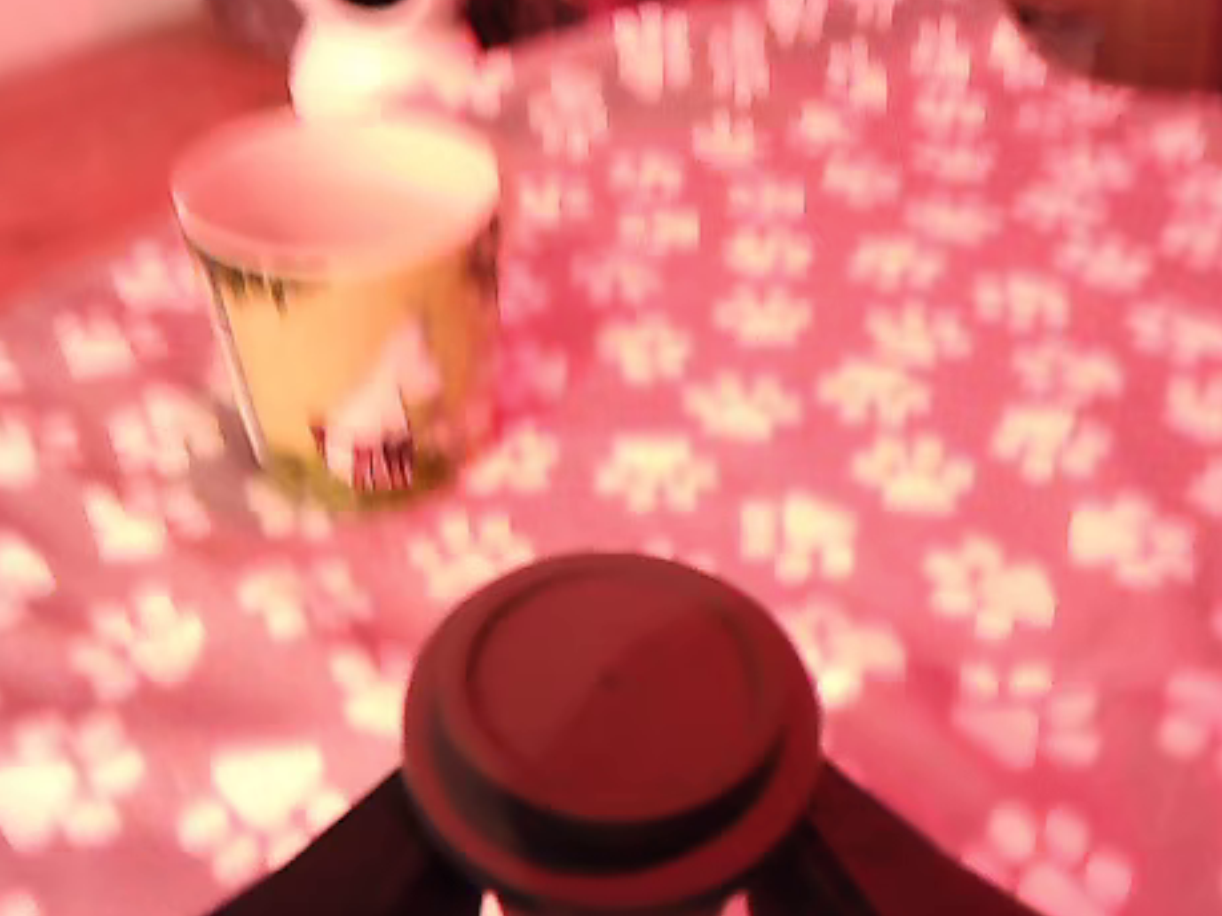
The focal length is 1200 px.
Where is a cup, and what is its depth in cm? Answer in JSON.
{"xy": [347, 390], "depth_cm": 30.2}
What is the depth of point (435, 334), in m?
0.30
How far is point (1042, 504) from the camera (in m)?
0.33
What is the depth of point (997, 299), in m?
0.41
